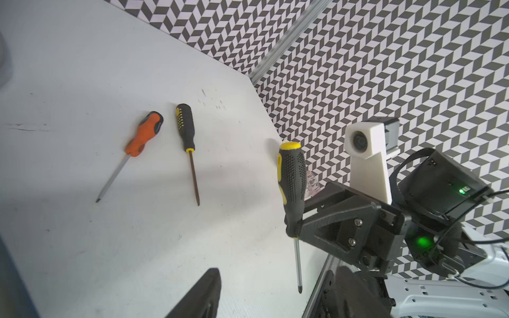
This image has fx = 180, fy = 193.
1. With x increasing toward the image's left edge, which of the black-and-yellow handle at (290, 156) or the screwdriver at (184, 114) has the larger x?
the screwdriver
2. From the camera's view, which side of the screwdriver at (184, 114), left or right, is nearer to the gripper?
right
